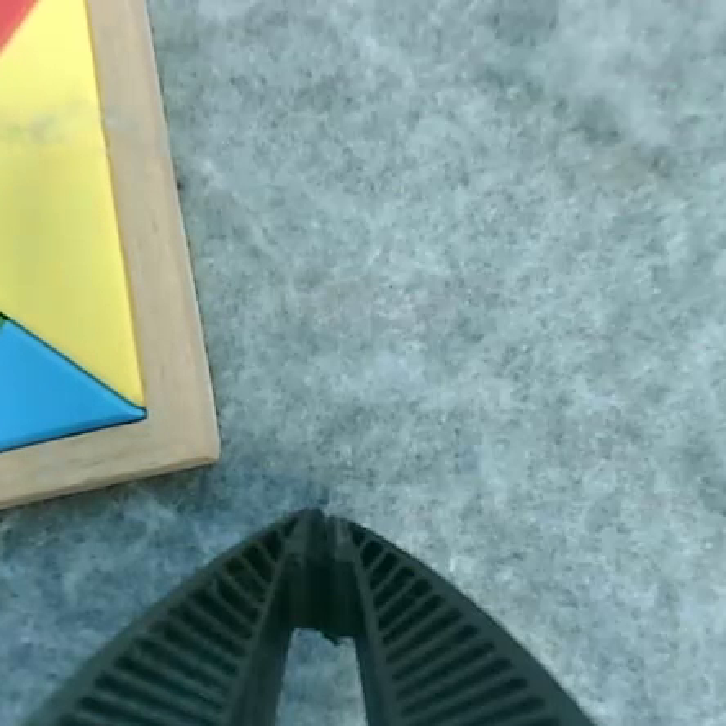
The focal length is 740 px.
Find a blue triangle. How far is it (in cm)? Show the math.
Location: (23, 396)
Edge pixels: (0, 329), (27, 445)
Apparent size = √((27 - 0)² + (445 - 329)²) = 119 px
True size ≈ 2.3 cm
Depth = focal length · true size / apparent size = 740 · 2.3 / 119 = 14.3 cm
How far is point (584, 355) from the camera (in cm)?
13.2
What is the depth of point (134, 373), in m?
0.13
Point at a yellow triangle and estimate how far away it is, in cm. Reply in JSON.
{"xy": [5, 205], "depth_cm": 14.2}
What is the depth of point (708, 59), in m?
0.14
